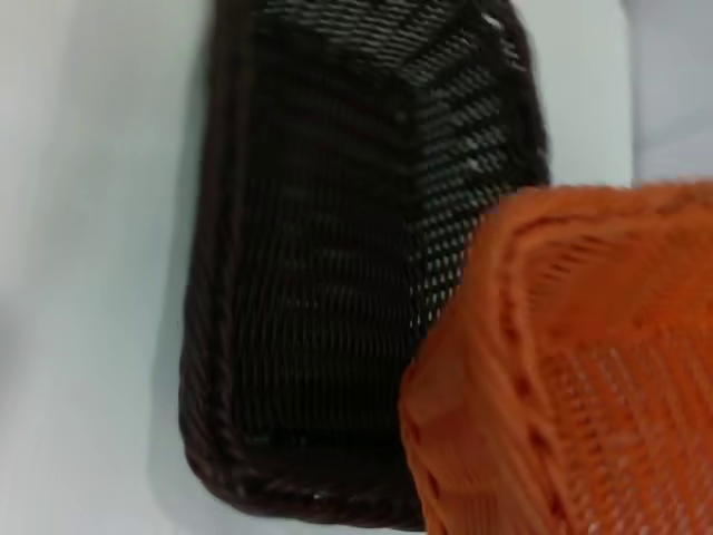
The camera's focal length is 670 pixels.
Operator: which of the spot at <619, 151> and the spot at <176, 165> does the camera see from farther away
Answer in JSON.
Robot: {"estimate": "spot at <619, 151>"}
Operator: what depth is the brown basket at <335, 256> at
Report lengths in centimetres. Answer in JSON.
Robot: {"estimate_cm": 39.5}
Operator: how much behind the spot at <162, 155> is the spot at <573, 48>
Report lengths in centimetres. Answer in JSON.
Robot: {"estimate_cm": 29.4}
